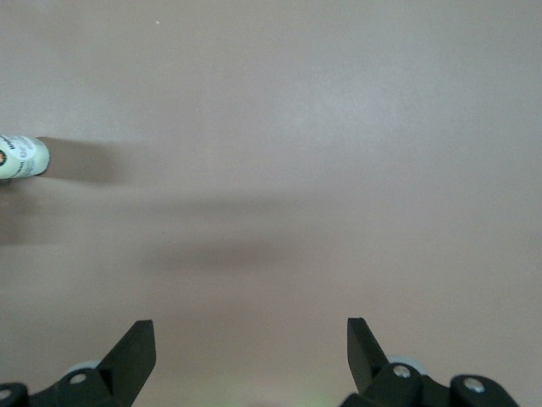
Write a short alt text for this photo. A robot gripper's dark fingers above a mostly bare, pale surface, with a light-colored labeled object partly in view at the left edge.
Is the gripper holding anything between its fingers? No, the space between the fingers is empty.
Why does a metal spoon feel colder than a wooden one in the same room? Metal conducts heat away from your hand faster than wood does.
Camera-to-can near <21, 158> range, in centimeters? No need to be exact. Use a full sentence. The can near <21, 158> sits 53 cm from the camera.
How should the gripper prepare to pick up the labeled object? Move the camera left until the whole object is in view, then close the fingers gently around it.
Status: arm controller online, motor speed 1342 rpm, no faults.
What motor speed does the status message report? 1342 rpm
